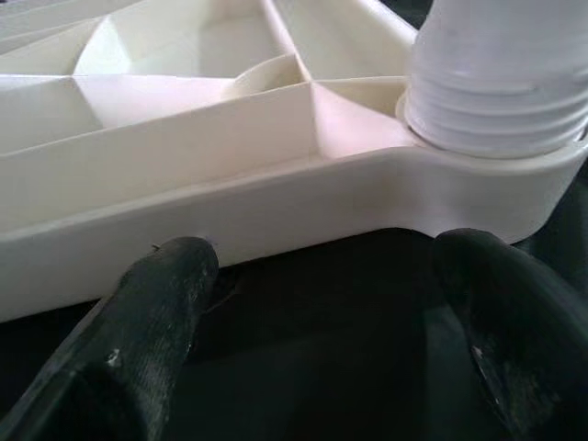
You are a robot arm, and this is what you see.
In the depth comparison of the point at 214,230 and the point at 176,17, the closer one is the point at 214,230.
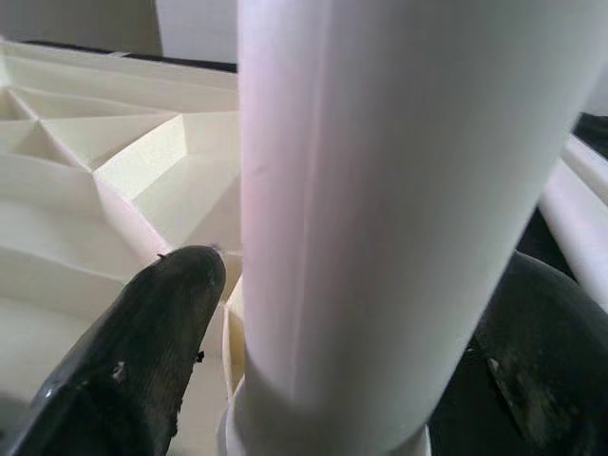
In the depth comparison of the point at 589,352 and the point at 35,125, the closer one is the point at 589,352.
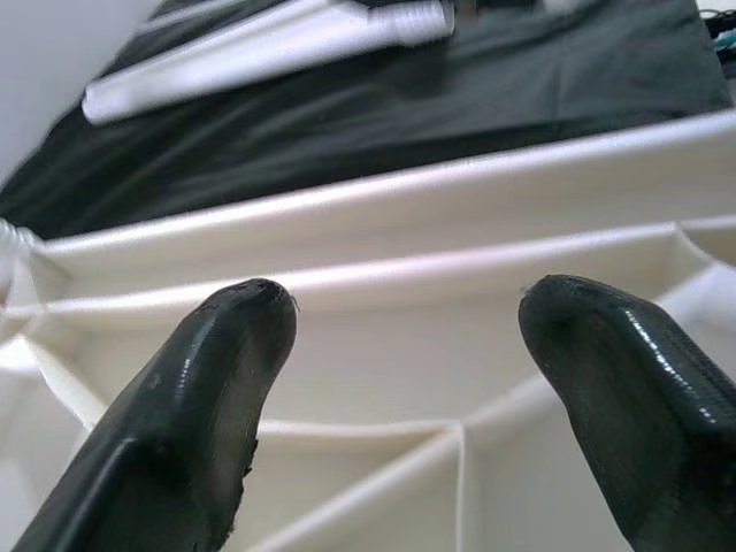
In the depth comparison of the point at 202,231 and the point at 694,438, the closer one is the point at 694,438.
